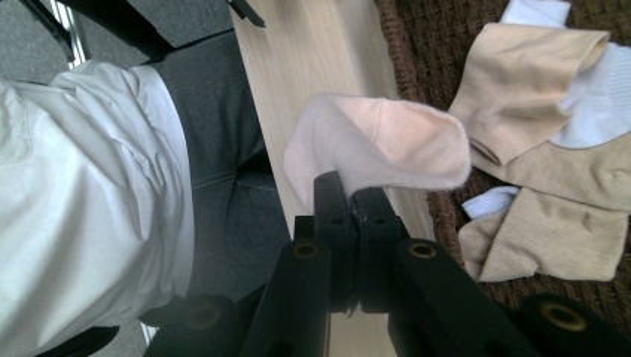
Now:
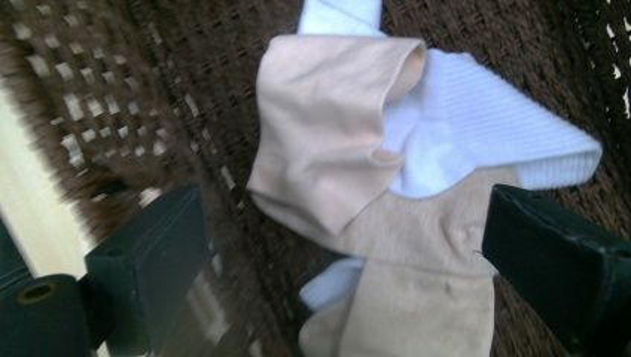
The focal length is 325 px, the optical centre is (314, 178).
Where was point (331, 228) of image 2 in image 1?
[501, 159]
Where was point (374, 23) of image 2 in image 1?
[561, 20]
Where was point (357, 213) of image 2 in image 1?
[520, 154]
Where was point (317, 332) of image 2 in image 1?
[473, 233]
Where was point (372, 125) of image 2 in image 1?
[562, 84]
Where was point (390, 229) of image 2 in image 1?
[546, 168]
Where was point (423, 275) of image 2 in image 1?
[567, 205]
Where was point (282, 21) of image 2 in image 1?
[486, 14]
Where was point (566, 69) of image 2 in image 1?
out of view
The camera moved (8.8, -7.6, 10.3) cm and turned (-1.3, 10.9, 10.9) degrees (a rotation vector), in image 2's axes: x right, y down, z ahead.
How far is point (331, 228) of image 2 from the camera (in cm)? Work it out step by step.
Match in image 1: (501, 159)
Lens distortion: small
Without the rotation = (501, 159) rotated by (1.3, -10.9, -10.9) degrees = (420, 127)
Parallax in y = 127 - 228 = -101 px
Pixels from centre = 127 - 178 = -51 px
Depth = (focal length * move down - pixels from centre * move ahead) / parallax = (325 * (-7.6) - (-51) * 10.3) / (-101) = (-2470 - (-525.3)) / (-101) = -1944.7 / (-101) = 19.3 cm
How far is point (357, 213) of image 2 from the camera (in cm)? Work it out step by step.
Match in image 1: (520, 154)
Lens distortion: small
Without the rotation = (520, 154) rotated by (1.3, -10.9, -10.9) degrees = (435, 119)
Parallax in y = 119 - 213 = -94 px
Pixels from centre = 119 - 178 = -59 px
Depth = (focal length * move down - pixels from centre * move ahead) / parallax = (325 * (-7.6) - (-59) * 10.3) / (-94) = (-2470 - (-607.7)) / (-94) = -1862.3 / (-94) = 19.8 cm
